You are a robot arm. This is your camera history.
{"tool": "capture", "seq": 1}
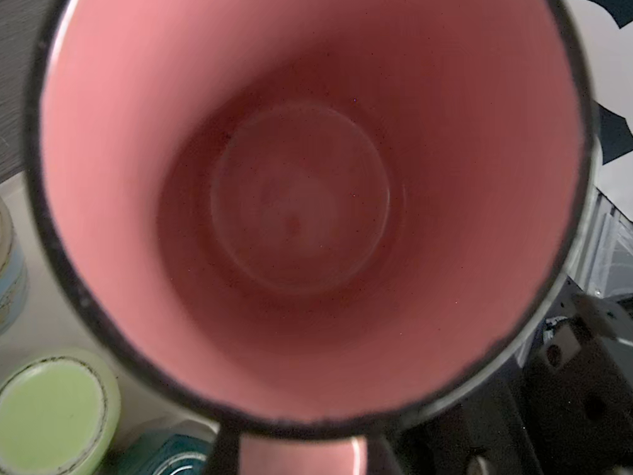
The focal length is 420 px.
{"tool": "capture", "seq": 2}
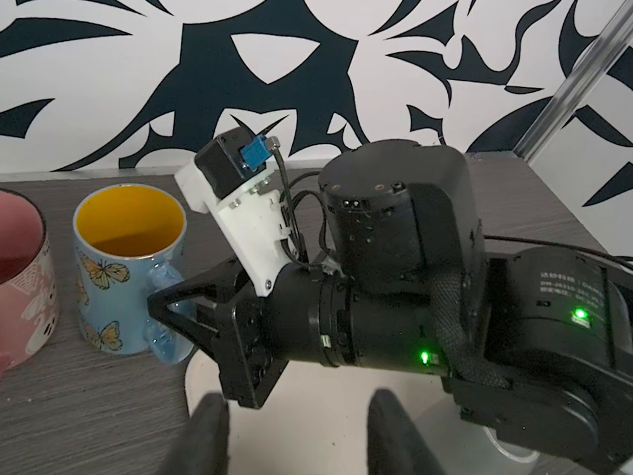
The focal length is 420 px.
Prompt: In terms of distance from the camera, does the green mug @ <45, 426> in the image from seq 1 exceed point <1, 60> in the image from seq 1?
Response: Nope.

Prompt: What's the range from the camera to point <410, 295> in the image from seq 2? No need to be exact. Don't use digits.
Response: Twenty-three centimetres.

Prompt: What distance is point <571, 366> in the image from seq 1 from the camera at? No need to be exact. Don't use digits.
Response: Twelve centimetres.

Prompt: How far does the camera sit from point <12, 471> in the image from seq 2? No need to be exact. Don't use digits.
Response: Thirty-two centimetres.

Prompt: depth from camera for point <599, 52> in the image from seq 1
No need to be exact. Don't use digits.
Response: Sixty centimetres.

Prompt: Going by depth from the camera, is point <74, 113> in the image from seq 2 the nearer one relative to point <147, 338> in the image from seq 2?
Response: Nope.

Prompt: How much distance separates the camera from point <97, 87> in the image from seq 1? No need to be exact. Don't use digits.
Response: Six centimetres.

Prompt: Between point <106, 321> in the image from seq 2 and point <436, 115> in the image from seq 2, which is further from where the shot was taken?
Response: Point <436, 115> in the image from seq 2.

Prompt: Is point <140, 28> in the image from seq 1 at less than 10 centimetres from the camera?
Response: Yep.

